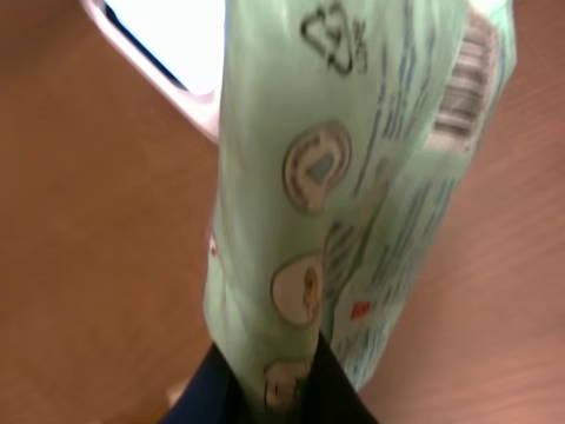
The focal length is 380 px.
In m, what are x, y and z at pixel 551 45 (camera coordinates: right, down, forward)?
(0.162, -0.100, 0.236)

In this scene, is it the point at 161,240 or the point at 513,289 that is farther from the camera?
the point at 161,240

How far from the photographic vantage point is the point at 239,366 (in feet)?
0.224

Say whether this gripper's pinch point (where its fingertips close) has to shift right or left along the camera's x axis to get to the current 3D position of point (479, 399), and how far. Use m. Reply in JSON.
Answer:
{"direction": "right", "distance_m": 0.130}

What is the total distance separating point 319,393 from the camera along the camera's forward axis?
63 mm

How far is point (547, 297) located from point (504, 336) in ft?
0.113

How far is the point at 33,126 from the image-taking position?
1.055 feet

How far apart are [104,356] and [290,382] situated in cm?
28.8

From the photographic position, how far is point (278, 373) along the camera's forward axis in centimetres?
6.7

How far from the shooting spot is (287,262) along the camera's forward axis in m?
0.065

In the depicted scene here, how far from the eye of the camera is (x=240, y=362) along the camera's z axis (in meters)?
0.068

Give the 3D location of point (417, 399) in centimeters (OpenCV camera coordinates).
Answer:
(8.9, 12.5, 25.6)

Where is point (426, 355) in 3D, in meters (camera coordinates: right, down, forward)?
(0.094, 0.094, 0.254)

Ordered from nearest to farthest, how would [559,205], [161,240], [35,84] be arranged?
[559,205], [161,240], [35,84]

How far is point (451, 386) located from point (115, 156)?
0.294m

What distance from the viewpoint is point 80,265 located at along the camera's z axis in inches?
12.13

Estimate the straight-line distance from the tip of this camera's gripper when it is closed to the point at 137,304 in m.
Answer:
0.229

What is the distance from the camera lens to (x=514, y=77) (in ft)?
0.791

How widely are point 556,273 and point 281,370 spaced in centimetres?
23.6

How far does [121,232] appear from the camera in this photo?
0.978ft

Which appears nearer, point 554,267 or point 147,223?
point 554,267

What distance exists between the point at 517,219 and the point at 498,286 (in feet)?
0.142

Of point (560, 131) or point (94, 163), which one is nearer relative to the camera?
point (560, 131)

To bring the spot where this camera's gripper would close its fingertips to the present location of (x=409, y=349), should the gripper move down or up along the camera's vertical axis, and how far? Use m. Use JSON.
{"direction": "down", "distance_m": 0.057}

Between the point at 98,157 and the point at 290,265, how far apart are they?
11.36 inches

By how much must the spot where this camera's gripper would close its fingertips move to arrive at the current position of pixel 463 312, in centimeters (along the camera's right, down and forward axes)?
(12.1, 3.0, 15.4)

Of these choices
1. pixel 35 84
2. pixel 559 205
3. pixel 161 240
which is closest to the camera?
pixel 559 205
